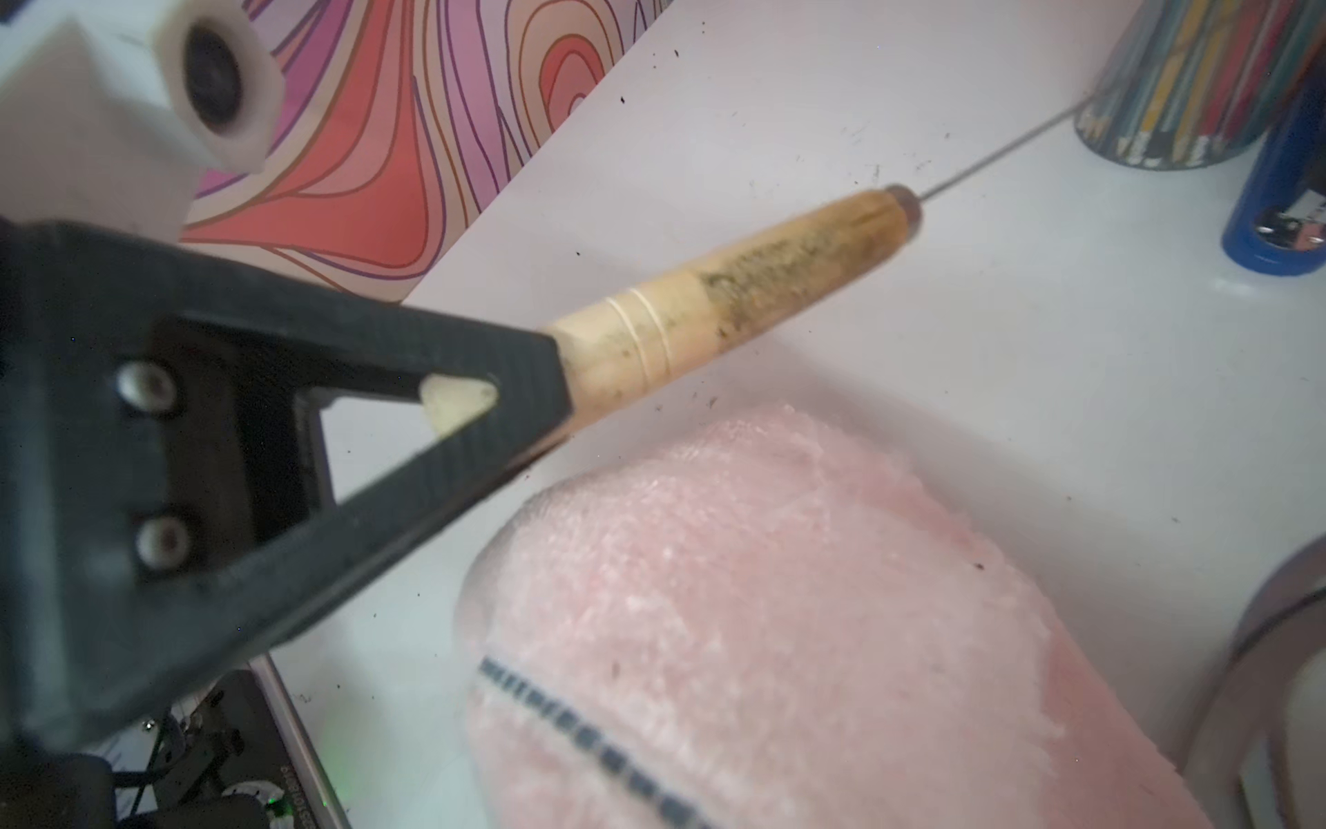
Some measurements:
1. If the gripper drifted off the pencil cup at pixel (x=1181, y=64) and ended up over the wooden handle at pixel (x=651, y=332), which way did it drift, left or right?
left
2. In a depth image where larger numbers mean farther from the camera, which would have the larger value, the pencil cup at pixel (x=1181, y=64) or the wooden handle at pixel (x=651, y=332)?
the pencil cup
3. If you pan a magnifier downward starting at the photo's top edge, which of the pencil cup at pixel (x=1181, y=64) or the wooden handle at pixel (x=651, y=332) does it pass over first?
the pencil cup
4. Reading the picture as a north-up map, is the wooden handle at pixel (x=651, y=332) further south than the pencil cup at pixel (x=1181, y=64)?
yes
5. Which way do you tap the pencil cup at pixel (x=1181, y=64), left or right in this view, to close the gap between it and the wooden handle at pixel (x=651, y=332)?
left
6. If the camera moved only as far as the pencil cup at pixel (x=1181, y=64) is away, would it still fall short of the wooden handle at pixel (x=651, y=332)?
no
